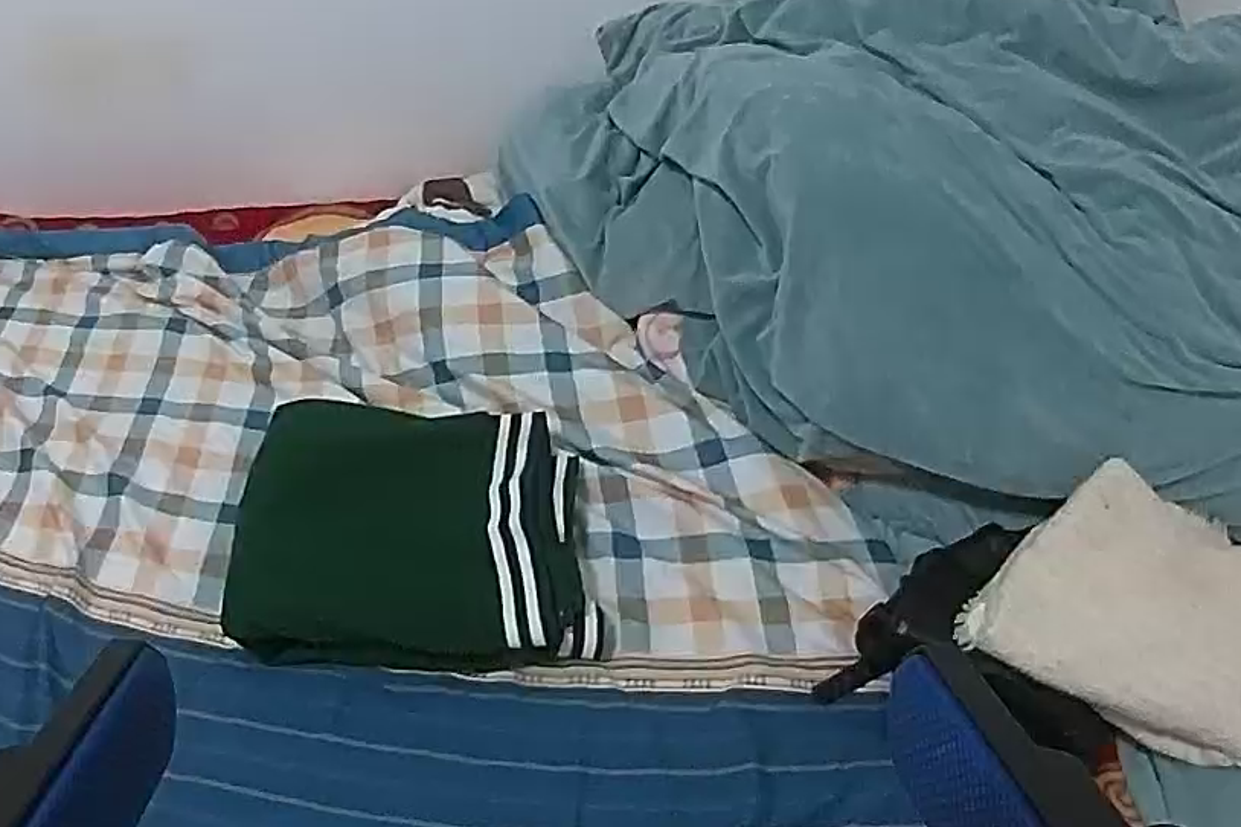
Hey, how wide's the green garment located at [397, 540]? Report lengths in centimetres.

38.4

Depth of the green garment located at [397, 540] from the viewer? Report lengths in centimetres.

102.3

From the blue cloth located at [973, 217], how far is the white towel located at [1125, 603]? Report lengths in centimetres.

46.9

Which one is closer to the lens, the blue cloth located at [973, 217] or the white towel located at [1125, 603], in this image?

white towel

